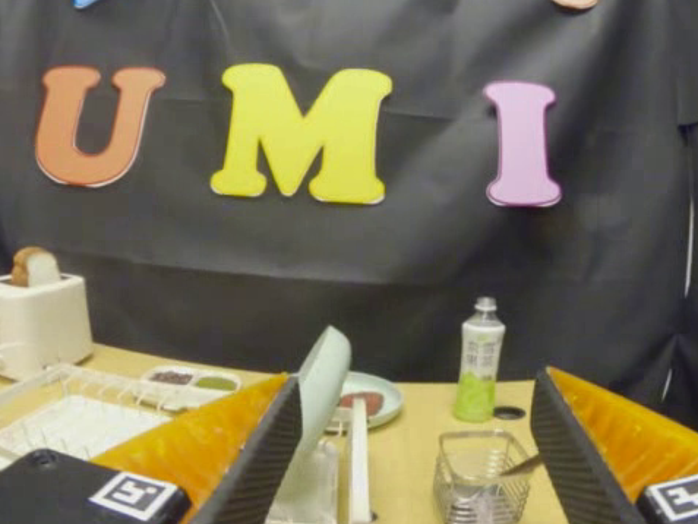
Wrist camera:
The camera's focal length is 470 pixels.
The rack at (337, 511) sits 37.6 cm from the camera.
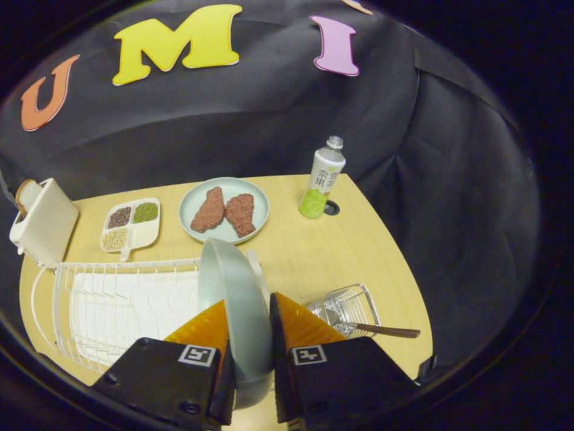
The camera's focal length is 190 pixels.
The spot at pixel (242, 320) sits 8.5 cm from the camera.
